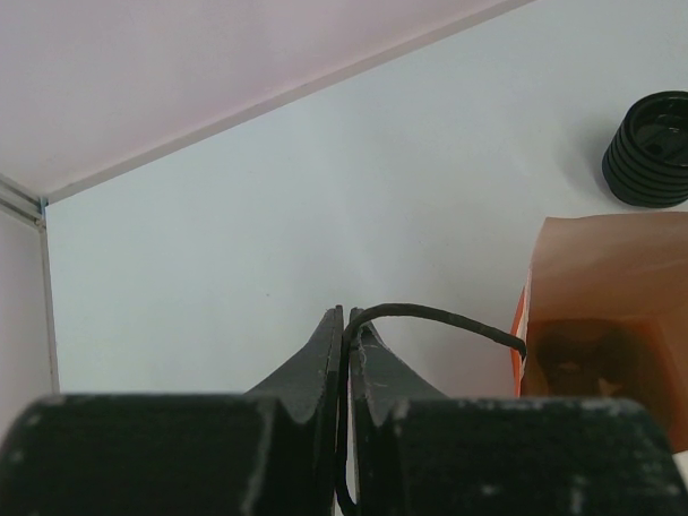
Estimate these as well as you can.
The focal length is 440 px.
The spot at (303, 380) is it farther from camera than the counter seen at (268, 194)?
No.

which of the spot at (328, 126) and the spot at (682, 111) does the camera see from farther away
The spot at (328, 126) is the more distant one.

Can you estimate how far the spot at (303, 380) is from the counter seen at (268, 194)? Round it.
Roughly 18 inches in a straight line.

